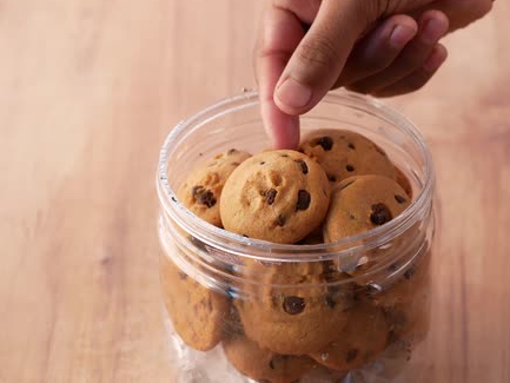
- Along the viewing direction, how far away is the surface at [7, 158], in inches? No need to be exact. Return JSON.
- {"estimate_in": 27}
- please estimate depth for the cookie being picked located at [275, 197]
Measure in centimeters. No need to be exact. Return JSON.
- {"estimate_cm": 48}
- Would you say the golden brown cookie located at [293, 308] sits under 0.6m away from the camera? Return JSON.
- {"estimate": true}
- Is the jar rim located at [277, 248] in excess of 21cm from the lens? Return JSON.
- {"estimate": true}
